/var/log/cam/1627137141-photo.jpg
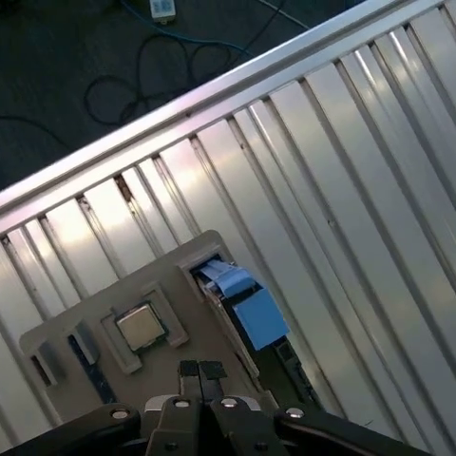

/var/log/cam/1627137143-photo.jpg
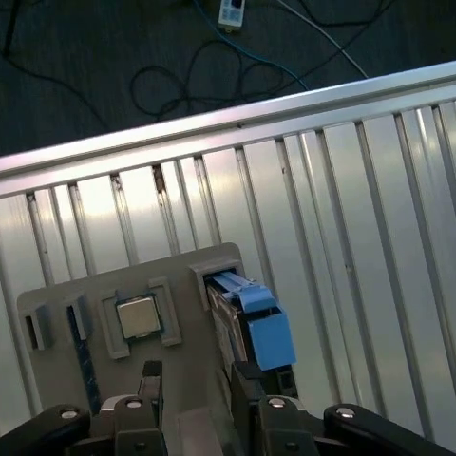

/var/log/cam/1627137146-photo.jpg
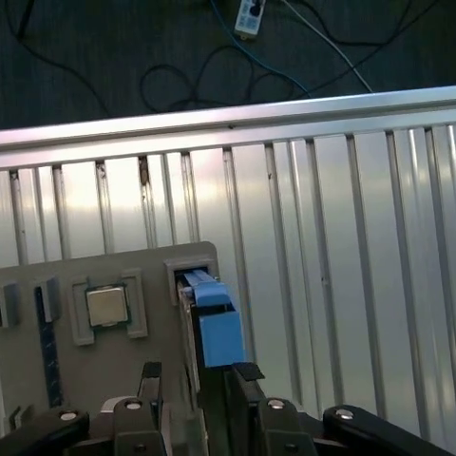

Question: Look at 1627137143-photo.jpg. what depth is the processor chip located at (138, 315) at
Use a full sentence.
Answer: In camera coordinates, the processor chip located at (138, 315) has a depth of 32.7 cm.

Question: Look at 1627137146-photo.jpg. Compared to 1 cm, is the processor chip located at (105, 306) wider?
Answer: Yes.

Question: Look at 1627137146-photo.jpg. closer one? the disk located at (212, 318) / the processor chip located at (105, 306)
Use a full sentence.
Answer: Looking at the disk located at (212, 318) and the processor chip located at (105, 306), the camera sits closer to the disk.

